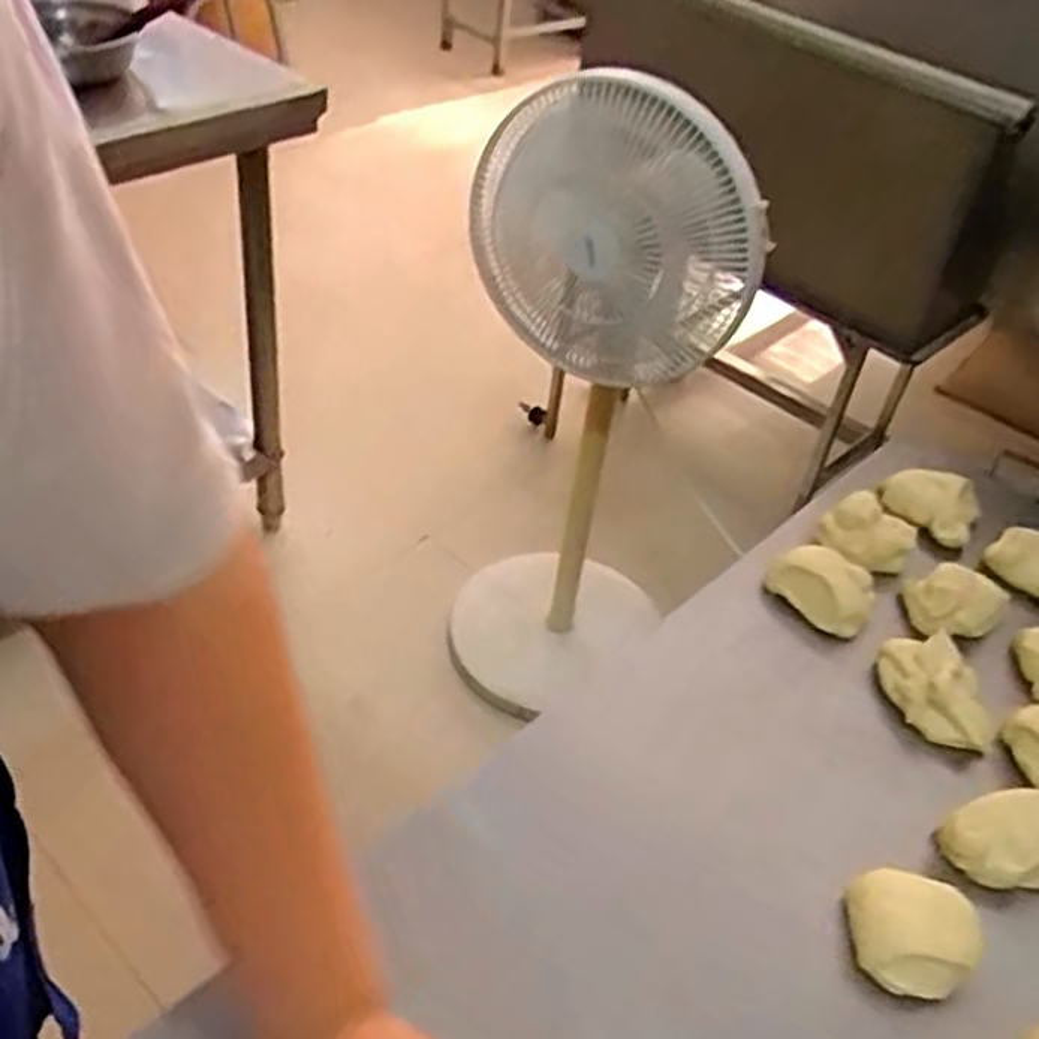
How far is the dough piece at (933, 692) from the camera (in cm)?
63.7
